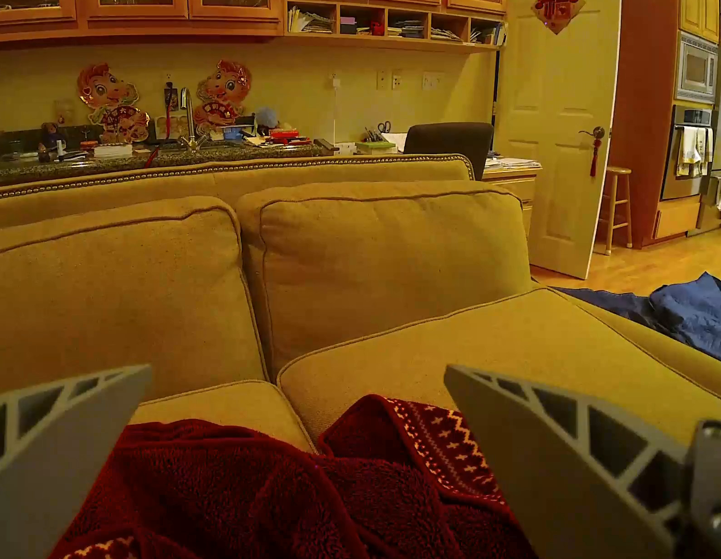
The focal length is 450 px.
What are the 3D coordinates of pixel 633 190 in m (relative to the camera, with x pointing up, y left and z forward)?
(0.639, -2.049, 3.282)

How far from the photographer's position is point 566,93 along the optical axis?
256.8cm

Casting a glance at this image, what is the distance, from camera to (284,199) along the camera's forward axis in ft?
2.519

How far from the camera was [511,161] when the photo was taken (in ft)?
8.326

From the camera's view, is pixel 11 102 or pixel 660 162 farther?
pixel 660 162

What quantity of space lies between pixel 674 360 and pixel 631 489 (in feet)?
2.877

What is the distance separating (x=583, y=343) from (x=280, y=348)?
49.4 centimetres

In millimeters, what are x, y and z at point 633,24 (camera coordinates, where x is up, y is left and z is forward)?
(1806, -2024, 2958)

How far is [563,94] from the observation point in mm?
2583

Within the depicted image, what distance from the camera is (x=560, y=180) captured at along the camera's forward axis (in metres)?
2.745

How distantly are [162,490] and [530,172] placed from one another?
249.2 centimetres

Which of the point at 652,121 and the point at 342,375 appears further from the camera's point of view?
the point at 652,121

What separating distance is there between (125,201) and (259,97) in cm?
160.0

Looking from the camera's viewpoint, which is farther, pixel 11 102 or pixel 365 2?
pixel 365 2

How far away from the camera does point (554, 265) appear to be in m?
2.896

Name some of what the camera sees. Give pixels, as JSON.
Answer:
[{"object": "blanket", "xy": [282, 524]}]

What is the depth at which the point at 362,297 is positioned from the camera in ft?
2.524

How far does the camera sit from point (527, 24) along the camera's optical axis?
2.604m
